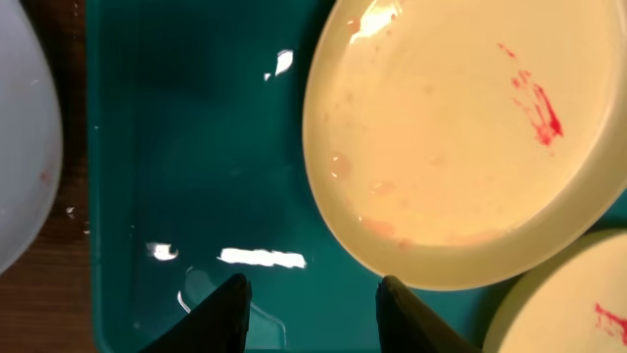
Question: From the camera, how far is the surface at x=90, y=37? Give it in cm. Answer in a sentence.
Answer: The z-distance from the camera to the surface at x=90, y=37 is 12.3 cm.

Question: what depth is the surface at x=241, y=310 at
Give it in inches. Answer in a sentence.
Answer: The surface at x=241, y=310 sits 3.3 in from the camera.

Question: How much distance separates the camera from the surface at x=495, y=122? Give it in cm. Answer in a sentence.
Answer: The z-distance from the camera to the surface at x=495, y=122 is 16.5 cm.

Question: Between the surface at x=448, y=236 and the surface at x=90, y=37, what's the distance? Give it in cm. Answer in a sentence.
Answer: The estimated distance from the surface at x=90, y=37 to the surface at x=448, y=236 is 19.9 cm.

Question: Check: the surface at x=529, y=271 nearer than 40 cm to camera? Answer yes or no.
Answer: yes

